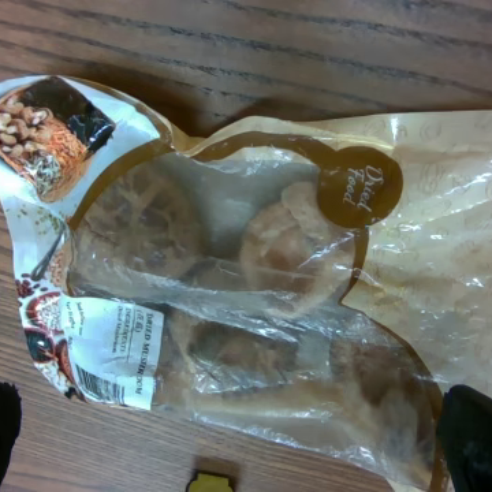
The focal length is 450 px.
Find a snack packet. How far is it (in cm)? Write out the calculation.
Position in the image: (283, 272)
Opposite edges: (296, 446), (314, 123)
Span in pixels = √((314 - 296)² + (446 - 123)²) = 324 px
True span ≈ 10.0 cm
Depth = focal length · true span / span in pixels = 450 · 10.0 / 324 = 13.9 cm
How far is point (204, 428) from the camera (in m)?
0.206
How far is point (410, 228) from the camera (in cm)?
11.5
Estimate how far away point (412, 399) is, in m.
0.129
